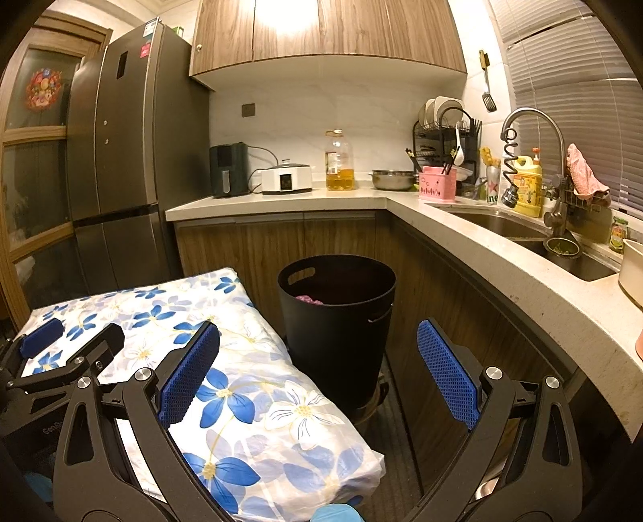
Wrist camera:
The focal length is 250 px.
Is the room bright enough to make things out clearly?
Yes, it's well lit and mostly sharp
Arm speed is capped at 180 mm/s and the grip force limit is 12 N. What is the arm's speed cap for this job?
180 mm/s
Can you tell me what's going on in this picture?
It shows a kitchen with wood-grain cabinets, a pale countertop with a sink, a dark fridge and a table with a blue floral cover, seen past black gripper jaws with blue pads.
From where this photo was taken, how far away is the black bin at 338,317? A rough figure will do.
353 mm.
Can you tell if pixel 248,114 is more than 3000 mm away from the camera?
No.
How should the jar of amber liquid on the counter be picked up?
Grip its body firmly and keep it upright
